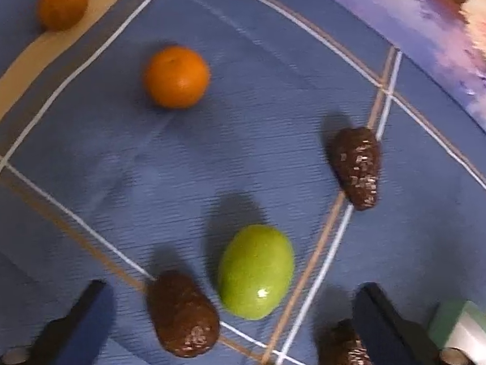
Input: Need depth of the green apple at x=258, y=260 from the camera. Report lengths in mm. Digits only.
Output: 168
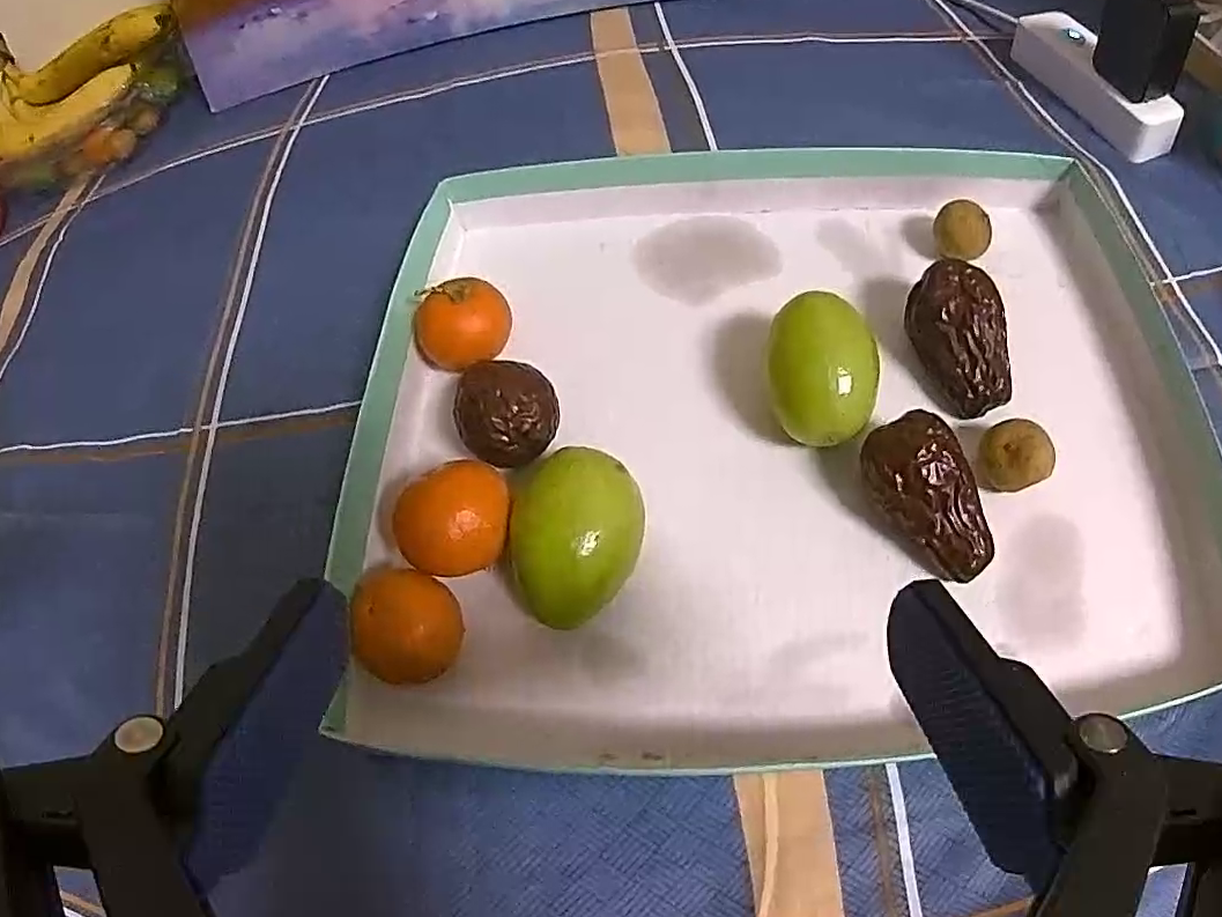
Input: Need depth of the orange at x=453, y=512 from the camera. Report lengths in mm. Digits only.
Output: 202
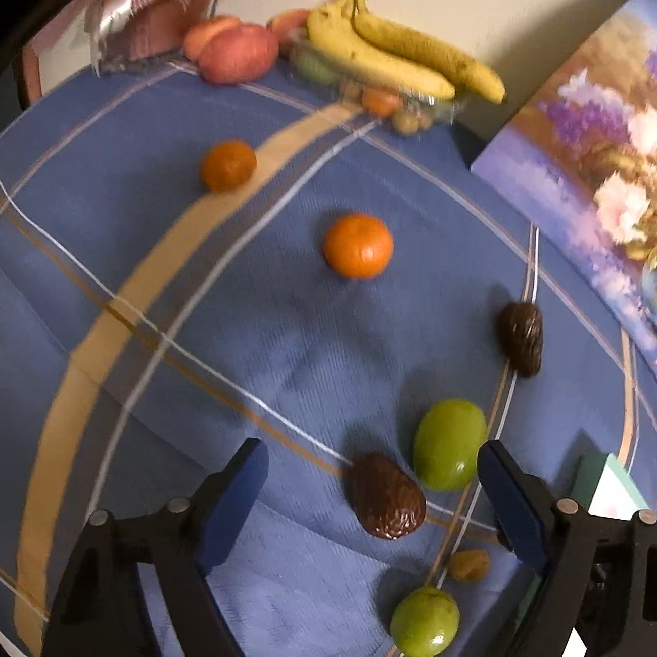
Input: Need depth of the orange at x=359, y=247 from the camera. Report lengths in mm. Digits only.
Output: 157
